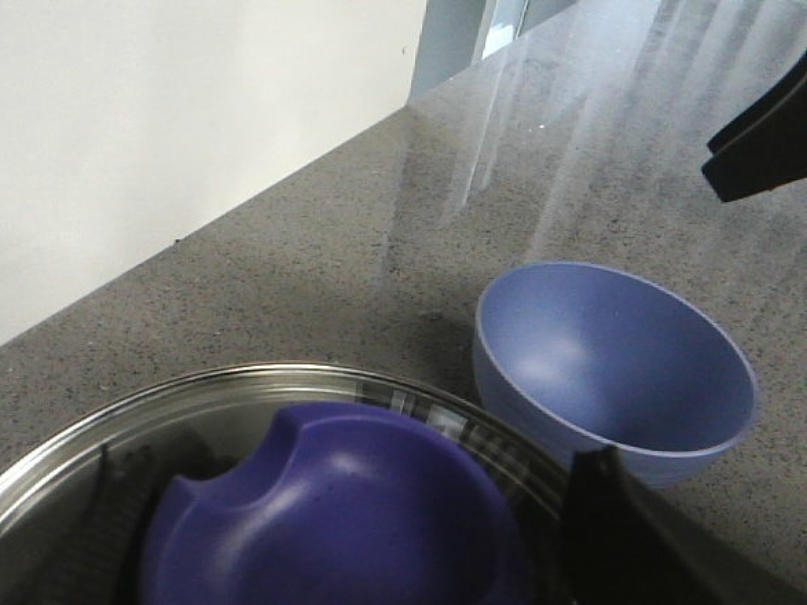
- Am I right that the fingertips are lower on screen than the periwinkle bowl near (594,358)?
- Yes.
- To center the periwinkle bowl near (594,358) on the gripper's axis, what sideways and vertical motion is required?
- Move the gripper 5.7in right and 4.2in down.
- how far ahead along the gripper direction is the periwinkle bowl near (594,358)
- Roughly 11.1in.
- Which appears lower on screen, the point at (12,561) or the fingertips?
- In the 2D image, the point at (12,561) appears lower than the fingertips.
